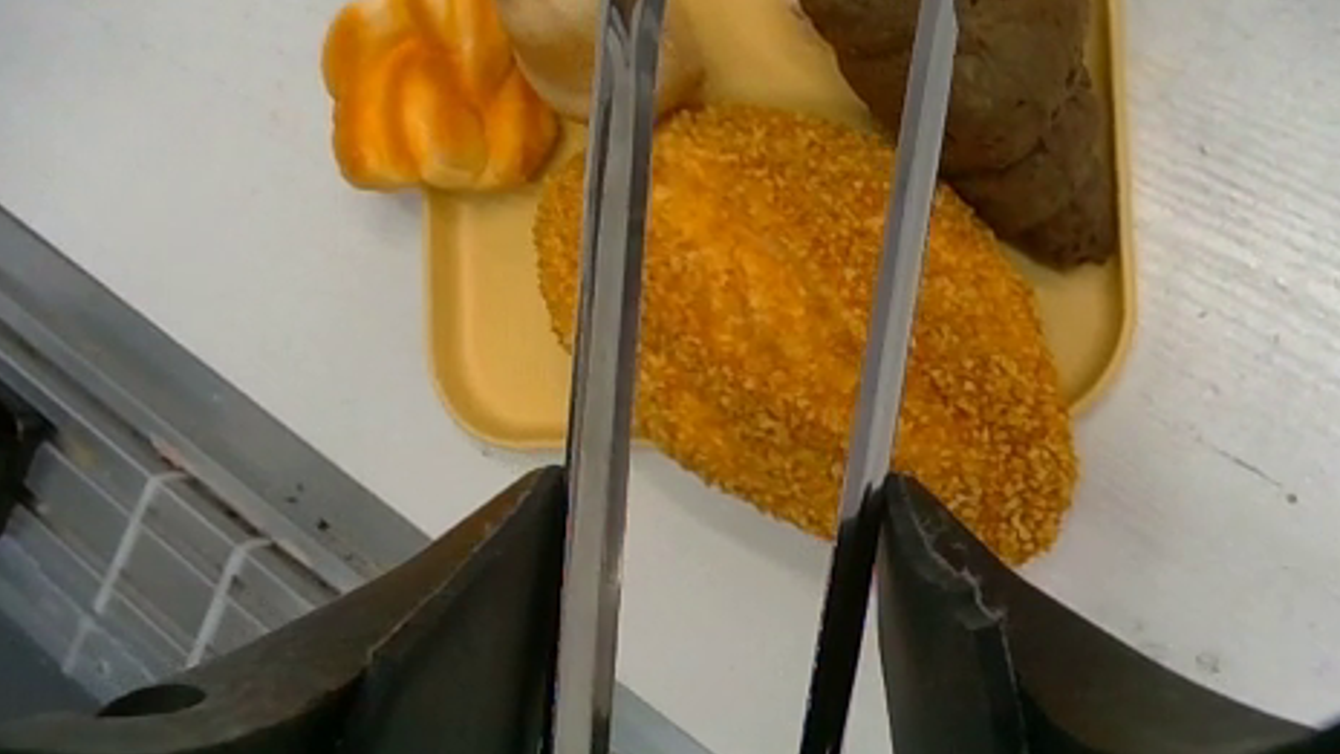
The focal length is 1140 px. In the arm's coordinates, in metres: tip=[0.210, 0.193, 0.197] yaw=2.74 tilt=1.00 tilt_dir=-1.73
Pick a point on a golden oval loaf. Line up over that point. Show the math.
Golden oval loaf: at (763, 226)
Spot straight below the gripper: (980, 471)
Gap right in the picture ~ -0.038 m
Gap up in the picture ~ 0.060 m
Picture right, in the arm's axes = (cos(yaw), sin(yaw)) = (cos(2.74), sin(2.74)) = (-0.920, 0.391)
Picture up, in the arm's axes = (-sin(yaw), cos(yaw)) = (-0.391, -0.920)
Move = gap right * picture right + gap up * picture up = -0.038 * (-0.920, 0.391) + 0.060 * (-0.391, -0.920) = (0.011, -0.070) m
Target = tip + move = (0.210, 0.193) + (0.011, -0.070) = (0.221, 0.123) m
Distance to move = sqrt(0.011**2 + (-0.070)**2) = 0.071 m
Lined up already (within 0.02 m)? 0.071 >= 0.02, so no
